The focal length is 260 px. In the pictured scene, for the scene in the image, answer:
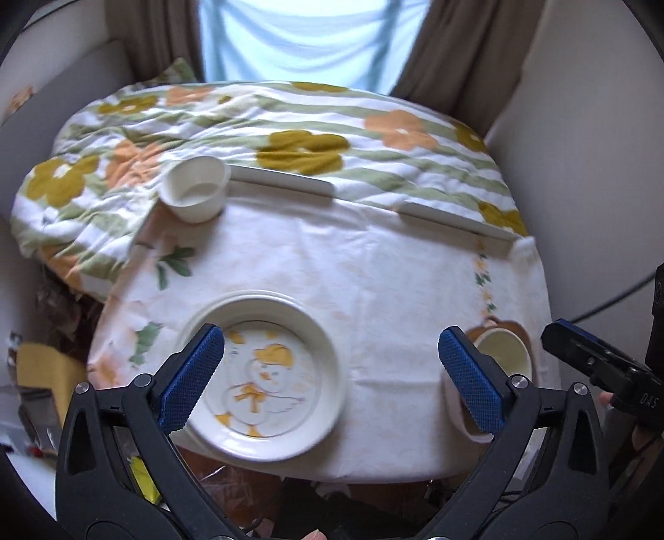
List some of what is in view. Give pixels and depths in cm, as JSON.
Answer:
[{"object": "flowered quilt", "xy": [291, 133], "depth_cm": 76.3}]

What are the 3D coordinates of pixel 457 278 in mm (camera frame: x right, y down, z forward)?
(194, 37, 365)

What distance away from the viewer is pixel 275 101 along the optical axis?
0.855 metres

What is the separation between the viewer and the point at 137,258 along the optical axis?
0.282 metres

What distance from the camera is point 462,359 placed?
0.082 metres

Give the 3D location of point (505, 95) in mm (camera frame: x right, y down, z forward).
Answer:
(868, -803, 874)

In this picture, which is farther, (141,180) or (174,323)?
(141,180)

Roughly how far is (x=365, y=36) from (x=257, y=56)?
585 mm

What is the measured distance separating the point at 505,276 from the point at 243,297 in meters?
0.421

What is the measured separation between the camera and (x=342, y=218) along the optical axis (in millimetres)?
386

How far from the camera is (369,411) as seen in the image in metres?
0.249

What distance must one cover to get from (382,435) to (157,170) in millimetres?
863

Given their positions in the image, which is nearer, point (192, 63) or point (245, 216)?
point (245, 216)

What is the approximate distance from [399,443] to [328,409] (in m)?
0.101

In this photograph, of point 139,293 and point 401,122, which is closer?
point 139,293

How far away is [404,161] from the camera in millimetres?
785

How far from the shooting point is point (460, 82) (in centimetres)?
96.4

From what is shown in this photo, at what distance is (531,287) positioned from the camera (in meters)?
0.335
